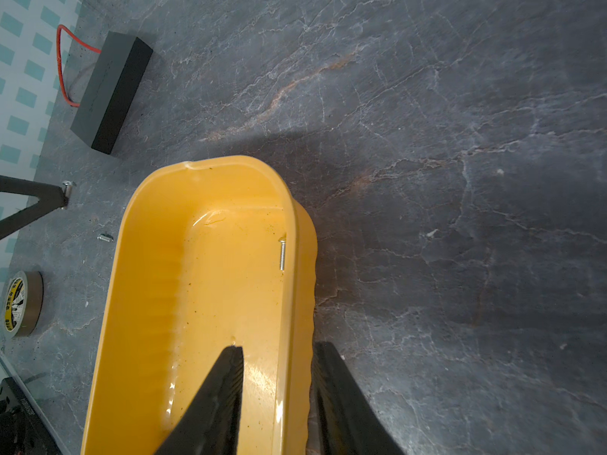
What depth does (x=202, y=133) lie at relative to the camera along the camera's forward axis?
276 millimetres

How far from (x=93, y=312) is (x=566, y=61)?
491 mm

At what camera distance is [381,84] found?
0.199m

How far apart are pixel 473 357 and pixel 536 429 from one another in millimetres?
35

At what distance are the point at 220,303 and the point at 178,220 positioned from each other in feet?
0.289

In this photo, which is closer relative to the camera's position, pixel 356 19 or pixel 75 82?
pixel 356 19

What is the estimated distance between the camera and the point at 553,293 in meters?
0.145

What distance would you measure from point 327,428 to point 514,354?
0.408 ft

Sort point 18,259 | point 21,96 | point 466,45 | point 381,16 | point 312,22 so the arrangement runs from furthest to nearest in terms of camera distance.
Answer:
point 21,96 > point 18,259 > point 312,22 > point 381,16 > point 466,45

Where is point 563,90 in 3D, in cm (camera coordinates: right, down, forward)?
(14.3, -7.1, 15.6)

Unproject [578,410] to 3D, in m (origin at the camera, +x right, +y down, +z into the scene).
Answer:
(0.127, 0.079, 0.135)

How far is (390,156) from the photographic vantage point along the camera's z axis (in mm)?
188

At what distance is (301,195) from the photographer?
0.212 metres

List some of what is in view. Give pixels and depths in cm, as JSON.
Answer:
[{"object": "box", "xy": [155, 275], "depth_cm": 23.7}]

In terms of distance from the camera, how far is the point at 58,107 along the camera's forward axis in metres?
0.485

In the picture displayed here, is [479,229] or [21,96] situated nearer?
[479,229]

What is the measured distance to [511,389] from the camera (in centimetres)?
14.5

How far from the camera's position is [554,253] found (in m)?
0.147
